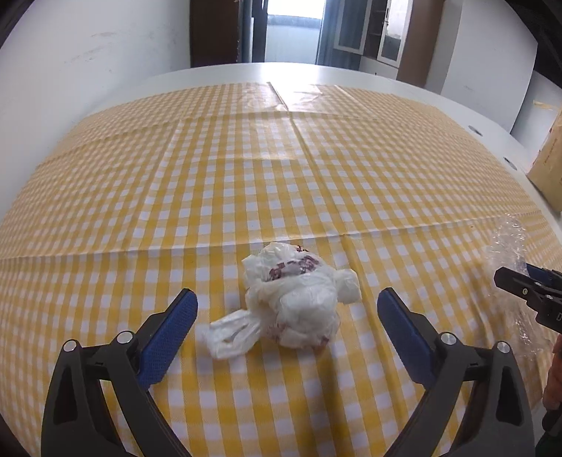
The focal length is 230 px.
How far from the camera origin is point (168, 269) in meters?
0.16

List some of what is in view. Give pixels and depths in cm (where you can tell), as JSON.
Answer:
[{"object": "crumpled white plastic bag", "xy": [295, 303], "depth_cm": 10.3}, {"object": "yellow checked tablecloth", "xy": [247, 169], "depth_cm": 24.5}, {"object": "white table", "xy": [358, 73], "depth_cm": 77.0}, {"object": "brown paper package", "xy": [554, 162]}, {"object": "wrap", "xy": [506, 244]}]

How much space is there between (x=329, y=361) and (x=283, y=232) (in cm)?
10.8

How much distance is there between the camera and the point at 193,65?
1635 mm

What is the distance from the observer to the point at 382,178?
0.26 metres

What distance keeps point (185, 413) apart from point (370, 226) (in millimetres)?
210

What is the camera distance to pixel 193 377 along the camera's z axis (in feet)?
0.36

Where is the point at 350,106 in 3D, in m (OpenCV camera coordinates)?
(0.149, -0.266, 0.428)

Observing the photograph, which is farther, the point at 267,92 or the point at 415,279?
the point at 267,92

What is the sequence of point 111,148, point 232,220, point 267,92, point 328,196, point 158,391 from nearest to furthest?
1. point 158,391
2. point 232,220
3. point 328,196
4. point 111,148
5. point 267,92

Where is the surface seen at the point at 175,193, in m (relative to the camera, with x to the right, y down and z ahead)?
(-0.109, -0.036, 0.215)

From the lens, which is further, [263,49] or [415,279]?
[263,49]

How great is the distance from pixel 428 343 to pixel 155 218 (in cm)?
22.1

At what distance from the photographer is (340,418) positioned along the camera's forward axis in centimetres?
9.8

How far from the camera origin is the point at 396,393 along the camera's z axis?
0.11m

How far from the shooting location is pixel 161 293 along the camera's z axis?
146 mm

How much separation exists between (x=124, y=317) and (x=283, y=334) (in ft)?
0.39

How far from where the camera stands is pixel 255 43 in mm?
2299
